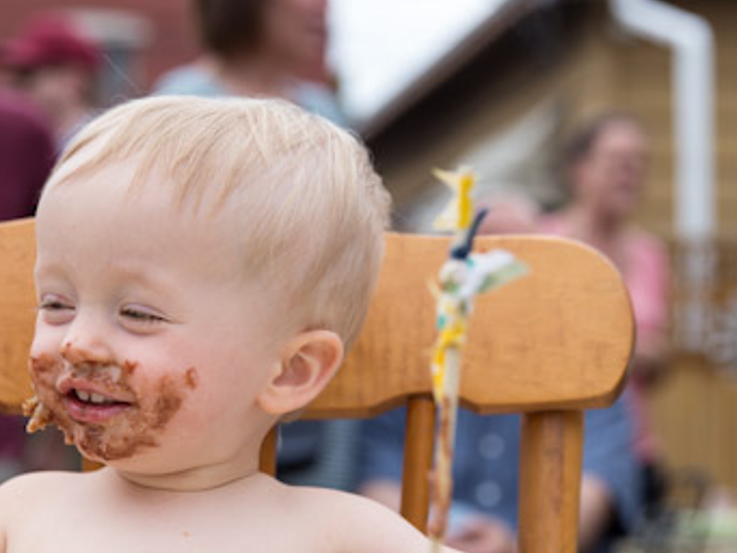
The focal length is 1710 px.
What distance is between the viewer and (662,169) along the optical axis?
11.8m

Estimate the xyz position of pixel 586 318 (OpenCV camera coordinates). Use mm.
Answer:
(207, 41, 1650)

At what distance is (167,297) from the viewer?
1355 mm

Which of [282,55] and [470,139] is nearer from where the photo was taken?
[282,55]

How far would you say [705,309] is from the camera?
11.1 m

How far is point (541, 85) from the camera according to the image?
13244 mm

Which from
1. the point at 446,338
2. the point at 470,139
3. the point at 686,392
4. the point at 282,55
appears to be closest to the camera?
the point at 446,338

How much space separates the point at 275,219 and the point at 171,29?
20127 mm

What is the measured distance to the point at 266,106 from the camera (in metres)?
1.50

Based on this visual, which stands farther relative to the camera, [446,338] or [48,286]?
[48,286]

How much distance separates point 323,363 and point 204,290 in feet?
0.55

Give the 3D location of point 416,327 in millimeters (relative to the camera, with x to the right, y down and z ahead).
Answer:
(46, 50, 1686)

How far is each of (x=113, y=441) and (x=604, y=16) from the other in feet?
34.5

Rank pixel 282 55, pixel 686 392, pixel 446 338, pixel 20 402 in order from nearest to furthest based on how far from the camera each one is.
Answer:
pixel 446 338
pixel 20 402
pixel 282 55
pixel 686 392

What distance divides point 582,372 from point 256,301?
381 millimetres

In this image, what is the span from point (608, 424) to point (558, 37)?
9582 mm

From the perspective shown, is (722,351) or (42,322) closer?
(42,322)

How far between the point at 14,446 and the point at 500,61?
11481mm

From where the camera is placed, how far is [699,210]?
11060 millimetres

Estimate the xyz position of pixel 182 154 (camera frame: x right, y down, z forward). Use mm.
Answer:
(-149, -98, 1370)

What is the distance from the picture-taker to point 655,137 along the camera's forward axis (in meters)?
11.7

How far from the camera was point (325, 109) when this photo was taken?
281cm

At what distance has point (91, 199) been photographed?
53.1 inches
